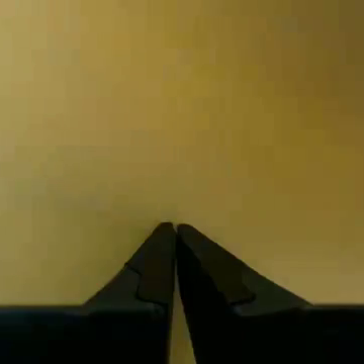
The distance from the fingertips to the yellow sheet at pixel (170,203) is 0.5 in.
